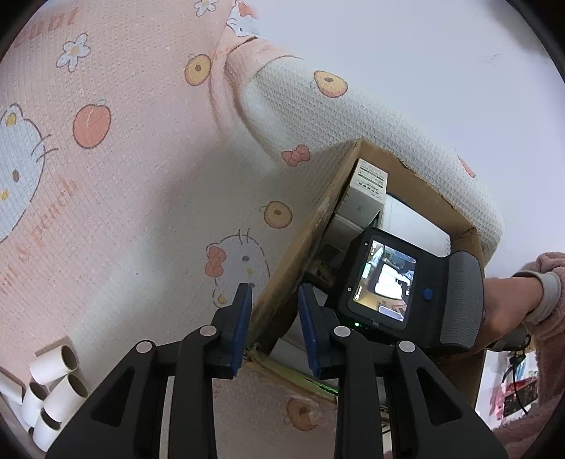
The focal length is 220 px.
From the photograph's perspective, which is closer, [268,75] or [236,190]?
[268,75]

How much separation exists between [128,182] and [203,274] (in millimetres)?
184

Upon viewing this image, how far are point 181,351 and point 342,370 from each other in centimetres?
5.9

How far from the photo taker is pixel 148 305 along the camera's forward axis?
25.8 cm

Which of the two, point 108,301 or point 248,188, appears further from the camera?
point 248,188

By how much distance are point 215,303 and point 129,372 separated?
245 millimetres

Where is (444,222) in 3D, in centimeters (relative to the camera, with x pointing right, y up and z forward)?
(25.3, 2.0, 26.5)

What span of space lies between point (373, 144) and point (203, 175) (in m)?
0.283

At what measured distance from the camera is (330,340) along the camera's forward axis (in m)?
0.076

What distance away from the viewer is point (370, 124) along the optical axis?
258mm

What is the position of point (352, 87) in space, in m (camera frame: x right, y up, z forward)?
(0.108, 0.219, 0.254)

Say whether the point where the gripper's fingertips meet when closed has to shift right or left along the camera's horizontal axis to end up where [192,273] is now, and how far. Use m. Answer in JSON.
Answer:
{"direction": "left", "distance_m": 0.129}

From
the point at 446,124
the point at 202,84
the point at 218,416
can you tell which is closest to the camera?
the point at 218,416

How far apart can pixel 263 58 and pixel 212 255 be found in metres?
0.327

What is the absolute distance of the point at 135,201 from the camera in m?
0.277

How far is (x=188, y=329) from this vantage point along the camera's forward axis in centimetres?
26.0

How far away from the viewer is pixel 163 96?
25.8 centimetres

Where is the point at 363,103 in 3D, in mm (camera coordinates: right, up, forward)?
(120, 188, 251)

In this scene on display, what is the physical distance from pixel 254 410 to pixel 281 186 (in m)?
0.376

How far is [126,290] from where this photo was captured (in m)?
0.255

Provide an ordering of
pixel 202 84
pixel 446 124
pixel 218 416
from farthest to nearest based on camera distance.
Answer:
pixel 202 84, pixel 446 124, pixel 218 416

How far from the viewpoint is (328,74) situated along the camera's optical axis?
0.850 ft

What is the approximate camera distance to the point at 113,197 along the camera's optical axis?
0.808 ft

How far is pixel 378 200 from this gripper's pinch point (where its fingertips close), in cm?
16.3

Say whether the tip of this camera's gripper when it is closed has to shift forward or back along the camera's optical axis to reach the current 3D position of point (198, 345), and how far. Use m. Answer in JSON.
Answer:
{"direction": "back", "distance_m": 0.062}

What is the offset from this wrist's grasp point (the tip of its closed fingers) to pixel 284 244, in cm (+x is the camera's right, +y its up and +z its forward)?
(0.9, 1.9, 23.6)
